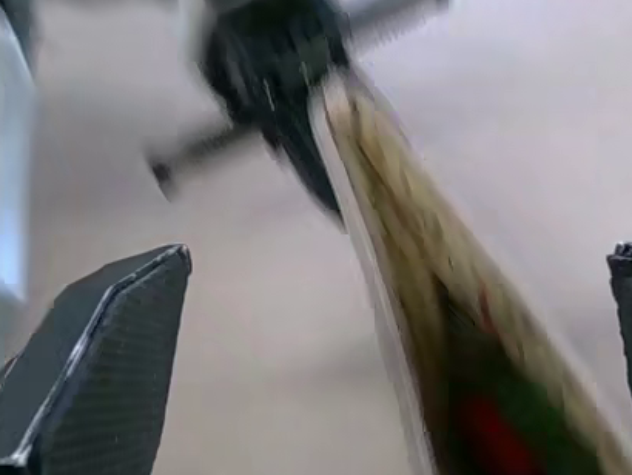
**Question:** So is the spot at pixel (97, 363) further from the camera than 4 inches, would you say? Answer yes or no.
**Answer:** No.

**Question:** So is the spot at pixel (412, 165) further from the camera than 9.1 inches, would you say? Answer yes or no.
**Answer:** No.

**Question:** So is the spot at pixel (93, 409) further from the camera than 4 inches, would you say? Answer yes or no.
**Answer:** No.

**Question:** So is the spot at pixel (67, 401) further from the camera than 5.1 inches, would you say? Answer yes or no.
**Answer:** No.

